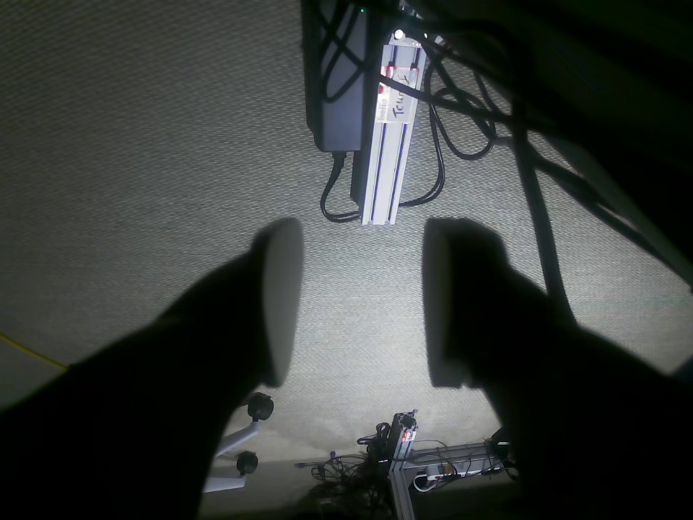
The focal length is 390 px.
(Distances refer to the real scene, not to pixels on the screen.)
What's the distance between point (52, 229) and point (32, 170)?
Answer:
~7.5 cm.
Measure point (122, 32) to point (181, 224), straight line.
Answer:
~20.2 cm.
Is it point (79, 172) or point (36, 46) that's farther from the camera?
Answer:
Point (79, 172).
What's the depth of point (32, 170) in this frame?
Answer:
~43.3 cm.
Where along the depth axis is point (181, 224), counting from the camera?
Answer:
~48.2 cm.
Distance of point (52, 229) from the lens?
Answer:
~47.9 cm.
